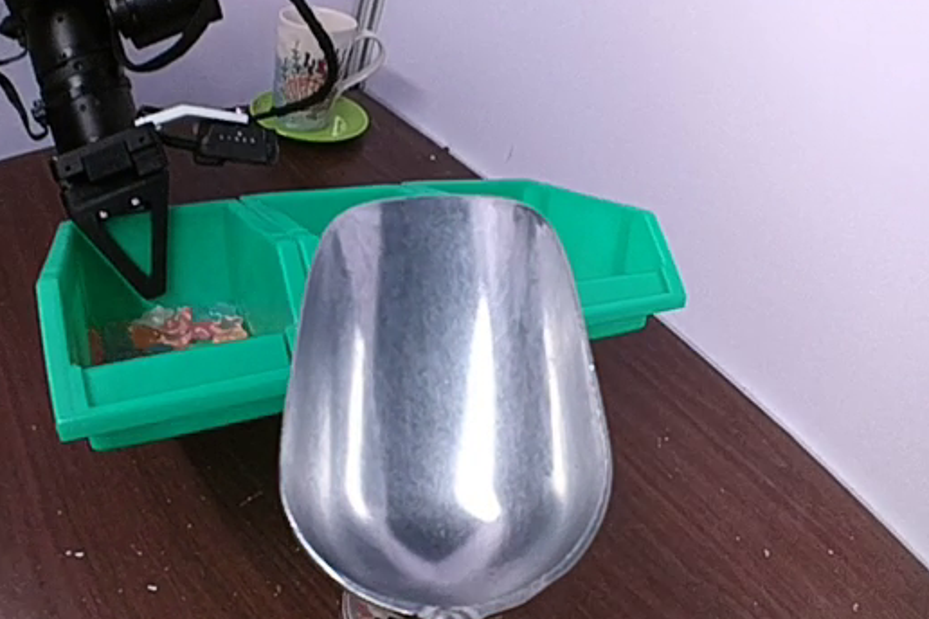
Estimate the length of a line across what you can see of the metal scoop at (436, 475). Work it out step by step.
True span ≈ 5.5 cm
Edges: (281, 475), (611, 475)
Span in the image = 611 - 281 = 330 px
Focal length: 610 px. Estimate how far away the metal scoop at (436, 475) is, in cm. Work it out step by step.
Distance from the camera = focal length * true span / span in the image = 610 * 5.5 / 330 = 10.2 cm
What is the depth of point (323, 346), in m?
0.106
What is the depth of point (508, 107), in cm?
73.6
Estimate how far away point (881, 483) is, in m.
0.512
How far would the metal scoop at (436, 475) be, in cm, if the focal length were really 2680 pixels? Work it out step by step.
Distance from the camera = focal length * true span / span in the image = 2680 * 5.5 / 330 = 44.7 cm
